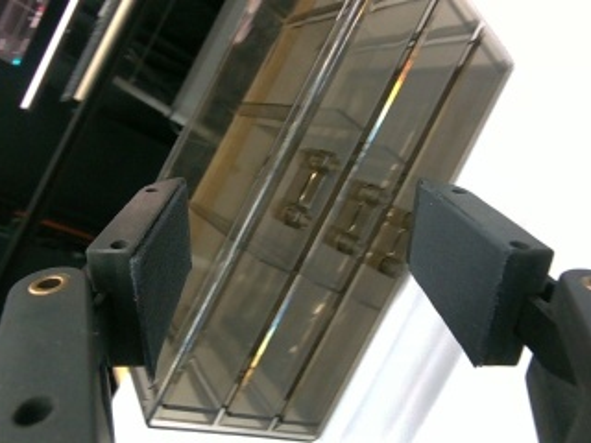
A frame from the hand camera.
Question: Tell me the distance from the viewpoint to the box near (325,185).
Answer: 18.0 centimetres

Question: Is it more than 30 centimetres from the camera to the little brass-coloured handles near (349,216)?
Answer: no

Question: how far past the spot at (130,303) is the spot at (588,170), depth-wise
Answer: 10.7 centimetres

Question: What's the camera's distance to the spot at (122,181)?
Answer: 173.6 centimetres

